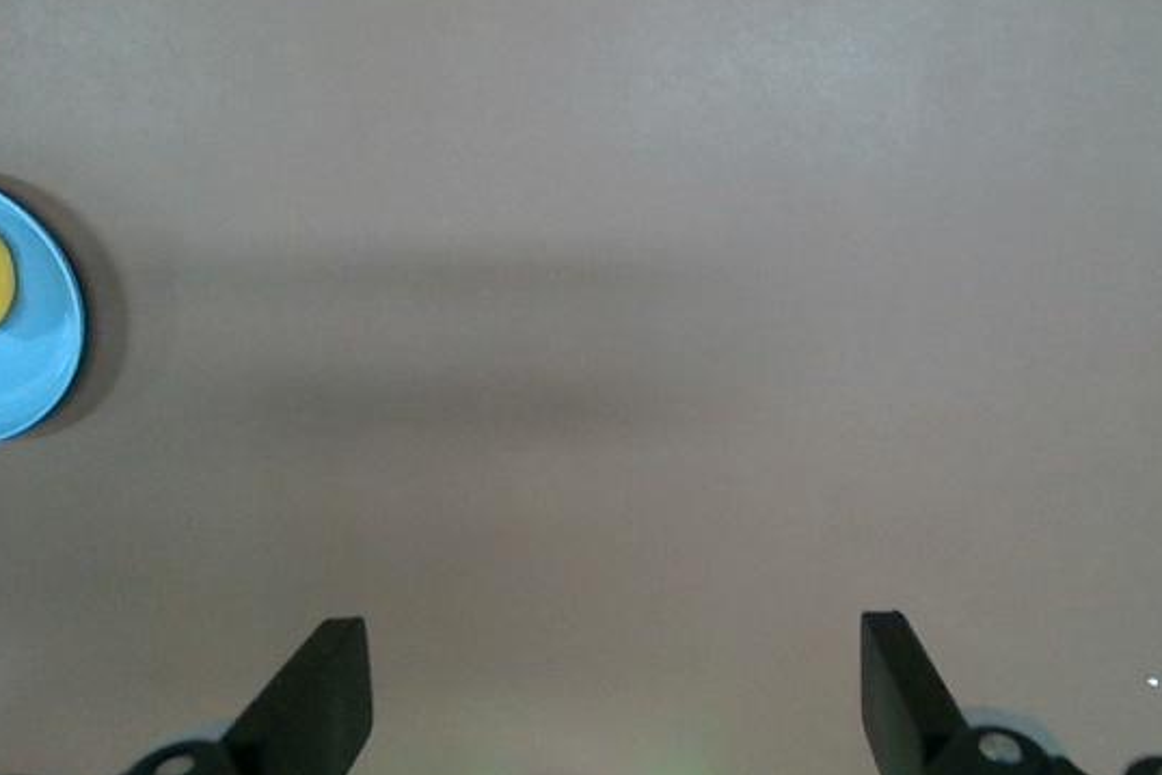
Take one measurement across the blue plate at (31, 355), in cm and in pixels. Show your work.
Actual span ≈ 15.1 cm
Opposite edges: (31, 216), (31, 426)
Apparent span = 426 − 216 = 210 px
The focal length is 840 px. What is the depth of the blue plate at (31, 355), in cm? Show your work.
Distance from the camera = focal length × actual span ÷ apparent span = 840 × 15.1 ÷ 210 = 60.4 cm
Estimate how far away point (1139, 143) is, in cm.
57.0
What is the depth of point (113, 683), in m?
0.666
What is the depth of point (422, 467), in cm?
62.4
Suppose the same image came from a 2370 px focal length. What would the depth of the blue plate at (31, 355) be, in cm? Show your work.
Distance from the camera = focal length × actual span ÷ apparent span = 2370 × 15.1 ÷ 210 = 170.4 cm
